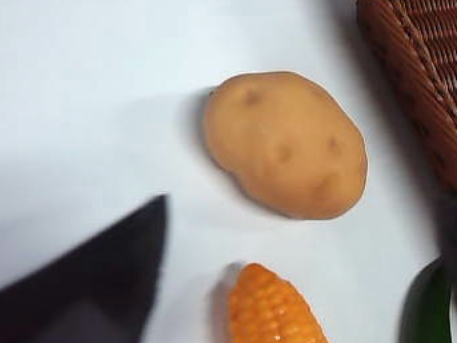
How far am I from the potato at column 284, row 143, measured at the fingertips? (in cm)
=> Around 15.9cm
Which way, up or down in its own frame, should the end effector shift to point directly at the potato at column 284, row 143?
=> Down
